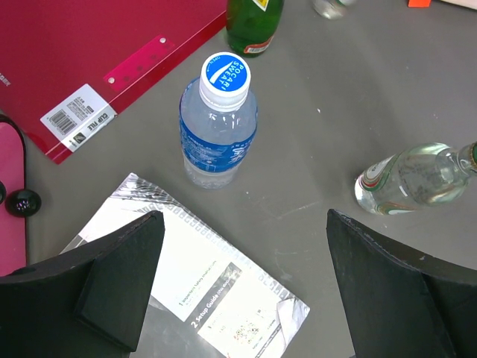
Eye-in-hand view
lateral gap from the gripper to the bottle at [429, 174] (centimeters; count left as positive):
-17
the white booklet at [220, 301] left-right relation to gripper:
left
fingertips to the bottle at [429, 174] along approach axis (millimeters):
93
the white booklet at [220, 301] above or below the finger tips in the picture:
below
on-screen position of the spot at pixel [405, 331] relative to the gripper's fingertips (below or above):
below
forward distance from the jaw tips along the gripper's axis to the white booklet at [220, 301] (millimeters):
22
